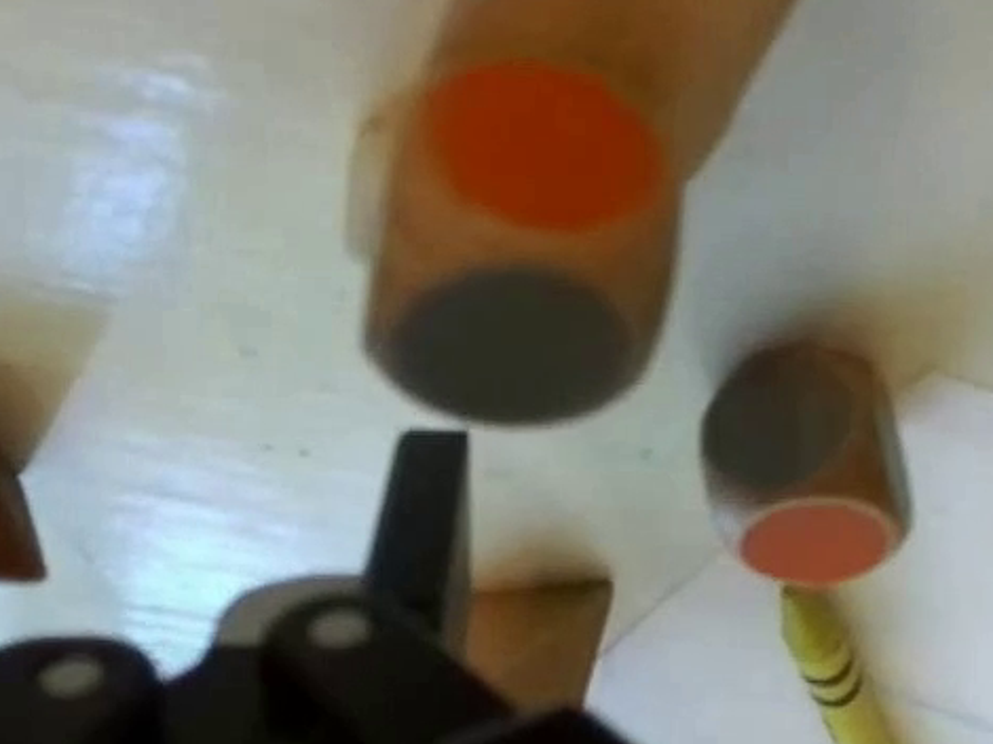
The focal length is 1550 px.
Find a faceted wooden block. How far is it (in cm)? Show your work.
Pixel: (801, 440)
Edge pixels: (780, 346), (826, 585)
Size in the image = √((826 − 780)² + (585 − 346)²) = 243 px
Actual size ≈ 2.6 cm
Depth = focal length × actual size / size in the image = 1550 × 2.6 / 243 = 16.6 cm
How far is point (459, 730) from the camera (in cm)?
10.0
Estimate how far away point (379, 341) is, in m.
0.10
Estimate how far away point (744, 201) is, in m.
0.15
